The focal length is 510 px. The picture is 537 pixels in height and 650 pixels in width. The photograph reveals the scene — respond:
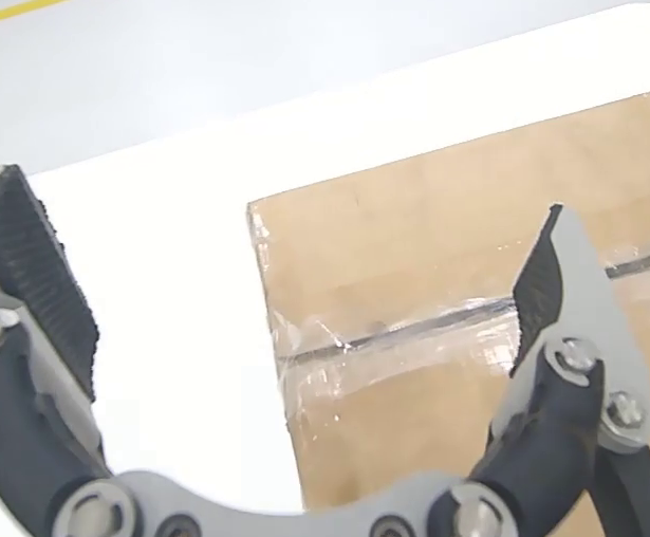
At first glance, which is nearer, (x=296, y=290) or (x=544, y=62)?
(x=296, y=290)

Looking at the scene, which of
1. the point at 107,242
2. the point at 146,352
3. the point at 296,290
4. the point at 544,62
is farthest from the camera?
the point at 544,62

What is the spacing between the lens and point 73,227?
0.56 metres

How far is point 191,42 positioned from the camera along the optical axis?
5.542ft

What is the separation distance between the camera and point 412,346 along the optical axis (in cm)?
28.6

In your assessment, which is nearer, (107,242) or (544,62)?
(107,242)

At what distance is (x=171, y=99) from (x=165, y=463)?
136.6 centimetres

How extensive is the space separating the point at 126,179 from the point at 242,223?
0.555 feet

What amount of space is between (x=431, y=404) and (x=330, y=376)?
0.05m

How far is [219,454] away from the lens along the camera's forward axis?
1.408 ft

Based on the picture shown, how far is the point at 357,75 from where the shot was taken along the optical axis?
153.1cm

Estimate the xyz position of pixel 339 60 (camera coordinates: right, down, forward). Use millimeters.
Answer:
(52, -670, 1569)

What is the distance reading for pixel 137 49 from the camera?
1.70 meters

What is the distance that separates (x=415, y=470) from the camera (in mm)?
258

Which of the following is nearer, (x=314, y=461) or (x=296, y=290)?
(x=314, y=461)

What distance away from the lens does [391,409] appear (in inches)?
10.71

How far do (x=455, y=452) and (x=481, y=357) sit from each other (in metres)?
0.05

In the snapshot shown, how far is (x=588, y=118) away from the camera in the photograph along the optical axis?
0.35 meters

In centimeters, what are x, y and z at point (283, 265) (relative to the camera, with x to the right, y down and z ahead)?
(-2.6, -0.2, 32.4)

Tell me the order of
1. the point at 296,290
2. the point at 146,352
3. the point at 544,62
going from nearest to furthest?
the point at 296,290, the point at 146,352, the point at 544,62

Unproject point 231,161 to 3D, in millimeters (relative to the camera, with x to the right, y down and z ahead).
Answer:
(-109, -126, 583)

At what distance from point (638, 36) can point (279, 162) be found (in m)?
0.48

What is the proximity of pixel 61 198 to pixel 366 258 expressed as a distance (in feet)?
1.44
